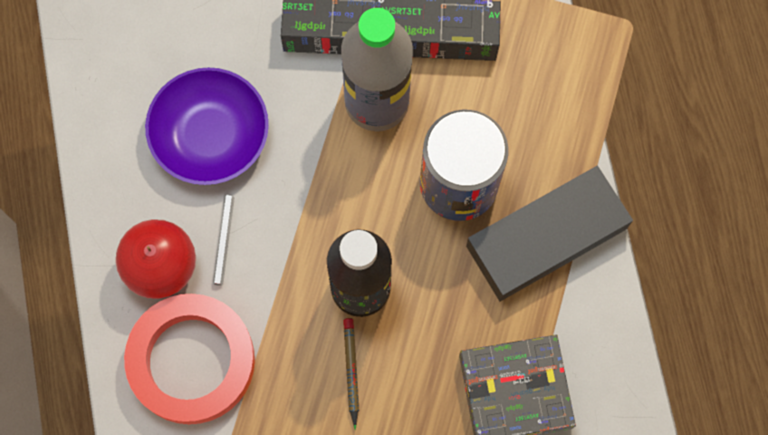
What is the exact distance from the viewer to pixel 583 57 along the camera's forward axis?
1.315 metres

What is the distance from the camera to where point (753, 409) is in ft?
7.110

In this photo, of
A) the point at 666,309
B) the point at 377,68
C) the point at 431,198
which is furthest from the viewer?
the point at 666,309

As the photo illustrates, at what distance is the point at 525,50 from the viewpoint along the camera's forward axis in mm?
1316

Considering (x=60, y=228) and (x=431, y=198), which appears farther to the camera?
(x=60, y=228)

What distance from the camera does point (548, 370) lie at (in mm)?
1209

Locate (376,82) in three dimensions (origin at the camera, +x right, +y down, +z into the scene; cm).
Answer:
(-0.7, -11.5, 117.0)

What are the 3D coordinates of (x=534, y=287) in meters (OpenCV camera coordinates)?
(0.139, 0.065, 1.256)

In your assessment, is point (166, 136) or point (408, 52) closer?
point (408, 52)

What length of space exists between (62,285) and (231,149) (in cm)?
101.6

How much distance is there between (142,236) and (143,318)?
77 mm

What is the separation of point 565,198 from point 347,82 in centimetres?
22.6

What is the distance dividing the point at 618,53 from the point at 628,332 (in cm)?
27.2

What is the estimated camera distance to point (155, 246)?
1.198 meters

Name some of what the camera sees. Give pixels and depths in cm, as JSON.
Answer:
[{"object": "block", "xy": [548, 233], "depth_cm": 123.6}]

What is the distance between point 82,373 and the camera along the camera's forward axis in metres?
2.177

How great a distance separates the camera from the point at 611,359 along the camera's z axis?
1.241m

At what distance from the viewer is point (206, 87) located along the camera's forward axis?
4.247ft
